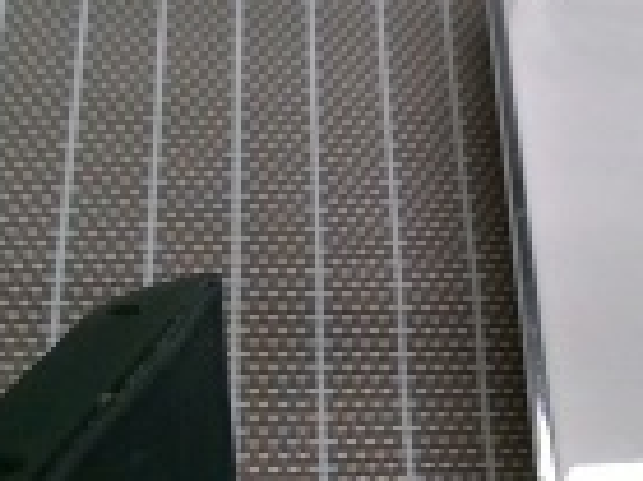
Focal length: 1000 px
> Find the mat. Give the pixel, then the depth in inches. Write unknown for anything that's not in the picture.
228,187, 6.6 inches
